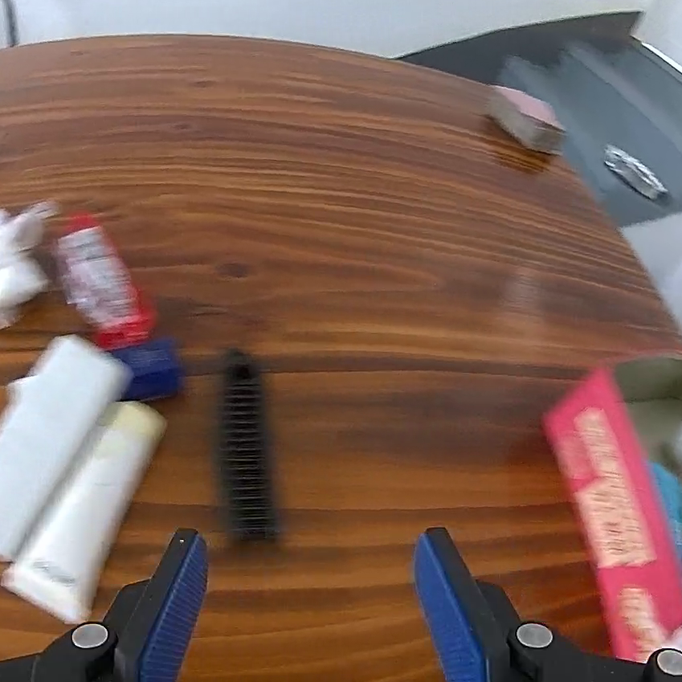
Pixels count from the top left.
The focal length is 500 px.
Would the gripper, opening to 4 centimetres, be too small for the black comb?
no
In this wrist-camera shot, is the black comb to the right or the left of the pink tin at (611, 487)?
left
